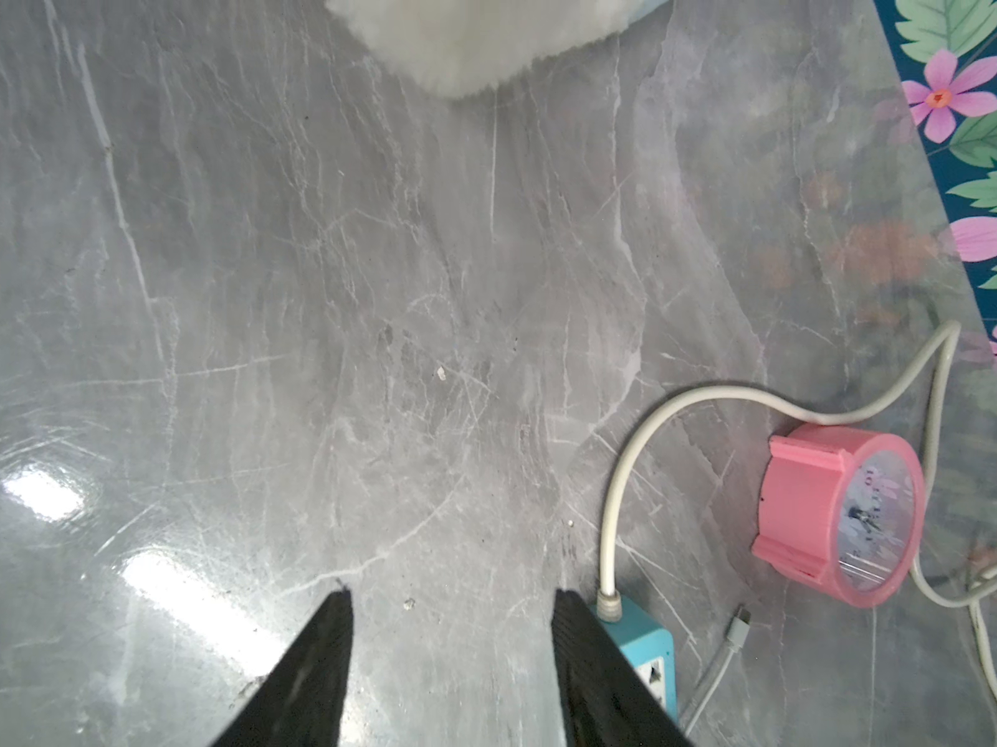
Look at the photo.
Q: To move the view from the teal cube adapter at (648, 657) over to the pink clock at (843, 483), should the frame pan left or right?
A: Right.
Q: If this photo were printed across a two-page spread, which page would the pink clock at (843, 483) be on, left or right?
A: Right.
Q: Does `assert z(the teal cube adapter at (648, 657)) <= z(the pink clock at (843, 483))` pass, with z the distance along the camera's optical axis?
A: Yes.
